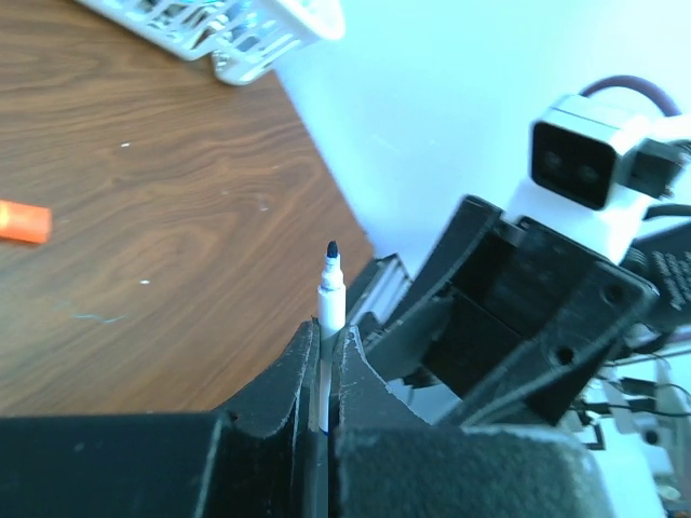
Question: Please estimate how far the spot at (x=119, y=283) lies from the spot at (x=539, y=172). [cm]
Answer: 32.8 cm

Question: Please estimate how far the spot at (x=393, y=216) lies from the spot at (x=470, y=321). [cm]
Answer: 59.0 cm

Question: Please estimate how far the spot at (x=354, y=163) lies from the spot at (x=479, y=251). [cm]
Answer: 60.7 cm

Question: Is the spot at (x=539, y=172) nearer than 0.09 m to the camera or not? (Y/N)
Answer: N

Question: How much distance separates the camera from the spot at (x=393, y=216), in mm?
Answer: 799 mm

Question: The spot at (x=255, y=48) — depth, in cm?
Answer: 51.6 cm

